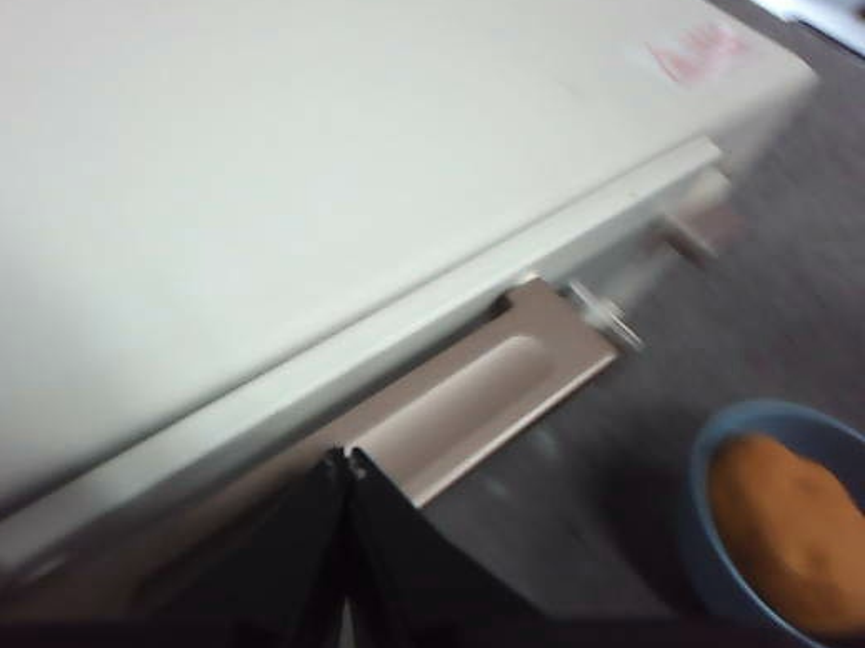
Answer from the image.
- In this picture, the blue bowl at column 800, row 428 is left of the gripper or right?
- right
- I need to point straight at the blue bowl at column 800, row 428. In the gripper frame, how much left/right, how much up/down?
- 0.217 m right, 0.104 m down
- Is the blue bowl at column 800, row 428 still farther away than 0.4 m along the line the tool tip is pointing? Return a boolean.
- false
